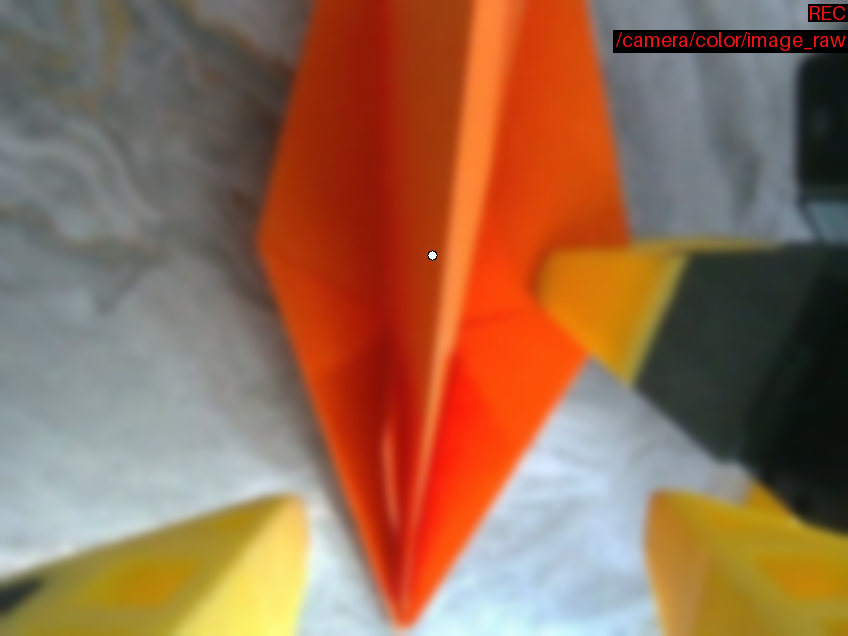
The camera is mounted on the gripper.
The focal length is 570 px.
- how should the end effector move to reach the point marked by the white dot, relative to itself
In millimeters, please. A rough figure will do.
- That's 9 mm left, 30 mm up and 48 mm forward.
